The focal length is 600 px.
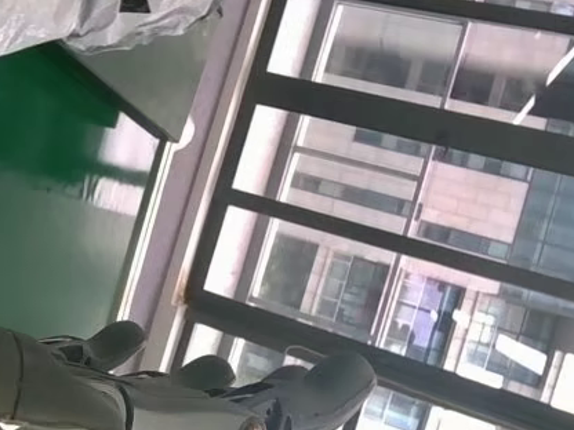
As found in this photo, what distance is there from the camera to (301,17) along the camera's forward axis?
2634 millimetres

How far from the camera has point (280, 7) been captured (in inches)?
103.49

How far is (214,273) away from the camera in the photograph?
253.8 cm

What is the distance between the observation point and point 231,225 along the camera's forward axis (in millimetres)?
2547

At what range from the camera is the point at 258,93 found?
2.611m

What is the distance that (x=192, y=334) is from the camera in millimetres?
2530
